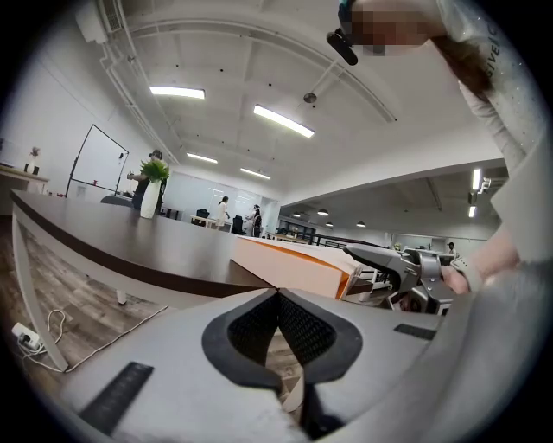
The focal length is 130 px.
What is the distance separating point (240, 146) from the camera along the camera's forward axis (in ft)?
15.23

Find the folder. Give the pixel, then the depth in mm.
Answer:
(294, 265), 189 mm

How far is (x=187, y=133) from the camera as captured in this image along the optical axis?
4006 mm

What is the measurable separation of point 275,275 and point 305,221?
6249 mm

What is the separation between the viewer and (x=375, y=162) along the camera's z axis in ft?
7.18

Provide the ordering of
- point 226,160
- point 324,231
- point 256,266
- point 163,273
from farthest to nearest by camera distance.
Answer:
point 324,231 > point 226,160 > point 256,266 > point 163,273

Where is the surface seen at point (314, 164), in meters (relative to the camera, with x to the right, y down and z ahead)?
(1.337, -2.037, 4.400)

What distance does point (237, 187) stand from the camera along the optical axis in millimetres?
5561

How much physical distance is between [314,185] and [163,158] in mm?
6156

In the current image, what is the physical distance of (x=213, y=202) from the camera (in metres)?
5.18

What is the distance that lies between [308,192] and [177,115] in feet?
17.11

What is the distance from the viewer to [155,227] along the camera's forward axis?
39.3 cm

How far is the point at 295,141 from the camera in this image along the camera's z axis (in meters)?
3.73

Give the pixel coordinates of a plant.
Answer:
(152, 195)

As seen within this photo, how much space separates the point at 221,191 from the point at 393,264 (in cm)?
592.9

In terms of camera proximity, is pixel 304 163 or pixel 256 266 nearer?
pixel 256 266

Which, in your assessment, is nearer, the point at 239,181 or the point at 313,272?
the point at 313,272

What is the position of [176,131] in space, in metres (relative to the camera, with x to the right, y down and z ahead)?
(-4.023, -3.594, 3.865)

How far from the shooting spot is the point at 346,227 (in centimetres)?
658.1
